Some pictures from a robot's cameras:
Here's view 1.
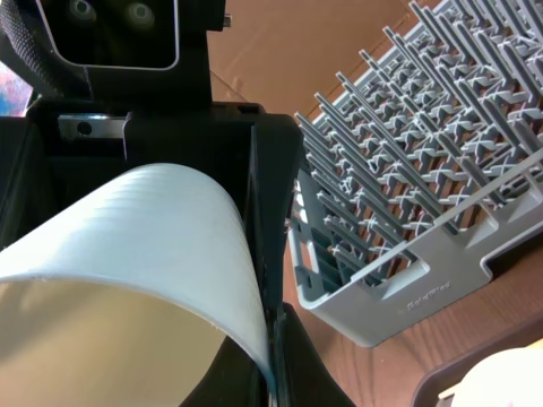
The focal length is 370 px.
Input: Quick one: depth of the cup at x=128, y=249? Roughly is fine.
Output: Roughly 7 cm.
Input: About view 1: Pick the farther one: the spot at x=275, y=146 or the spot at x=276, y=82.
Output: The spot at x=276, y=82.
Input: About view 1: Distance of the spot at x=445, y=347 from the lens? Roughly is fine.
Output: Roughly 36 cm.
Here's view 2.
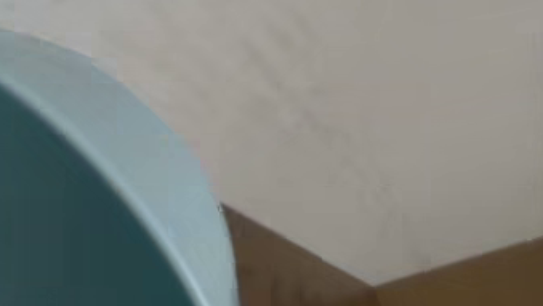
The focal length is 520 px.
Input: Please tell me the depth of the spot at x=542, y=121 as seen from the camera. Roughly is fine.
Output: Roughly 57 cm.
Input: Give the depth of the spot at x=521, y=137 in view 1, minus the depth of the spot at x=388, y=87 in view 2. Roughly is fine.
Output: -10 cm.
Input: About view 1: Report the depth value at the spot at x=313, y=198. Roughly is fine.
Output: Roughly 57 cm.
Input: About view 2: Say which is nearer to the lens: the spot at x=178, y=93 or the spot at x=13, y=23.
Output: The spot at x=13, y=23.
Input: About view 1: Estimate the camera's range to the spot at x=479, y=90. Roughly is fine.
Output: Roughly 50 cm.
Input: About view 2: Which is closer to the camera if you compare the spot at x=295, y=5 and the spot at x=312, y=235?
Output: The spot at x=295, y=5.
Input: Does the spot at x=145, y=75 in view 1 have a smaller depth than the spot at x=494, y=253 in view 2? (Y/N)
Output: Y.
